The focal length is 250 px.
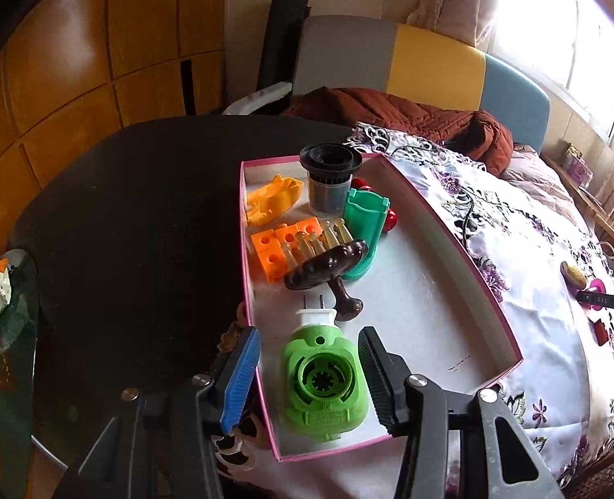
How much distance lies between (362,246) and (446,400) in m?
0.112

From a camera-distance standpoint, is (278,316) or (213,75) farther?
(213,75)

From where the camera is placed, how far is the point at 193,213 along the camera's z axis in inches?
10.40

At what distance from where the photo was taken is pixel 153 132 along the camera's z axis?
472 millimetres

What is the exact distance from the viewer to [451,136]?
0.591 metres

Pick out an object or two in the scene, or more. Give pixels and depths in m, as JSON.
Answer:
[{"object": "teal holder", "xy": [364, 221], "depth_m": 0.187}, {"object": "shallow pink-rimmed box", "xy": [456, 245], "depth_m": 0.205}, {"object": "black funnel cup", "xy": [328, 177], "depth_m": 0.215}, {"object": "brown wooden handle", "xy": [326, 262], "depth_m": 0.149}]

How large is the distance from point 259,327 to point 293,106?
2.744 ft

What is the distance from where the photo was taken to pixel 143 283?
0.198 metres

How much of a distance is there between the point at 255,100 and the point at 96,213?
588mm

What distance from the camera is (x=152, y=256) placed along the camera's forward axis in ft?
0.720

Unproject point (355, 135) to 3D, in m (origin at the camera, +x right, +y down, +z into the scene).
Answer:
(0.089, -0.211, 0.421)

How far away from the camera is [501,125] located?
573 millimetres

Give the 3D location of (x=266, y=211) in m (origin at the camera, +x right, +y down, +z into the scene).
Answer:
(-0.039, -0.038, 0.242)

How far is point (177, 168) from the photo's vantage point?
1.112ft

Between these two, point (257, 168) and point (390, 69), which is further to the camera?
point (390, 69)

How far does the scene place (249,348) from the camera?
97 millimetres

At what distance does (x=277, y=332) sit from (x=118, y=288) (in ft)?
0.550

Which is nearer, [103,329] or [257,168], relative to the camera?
[103,329]
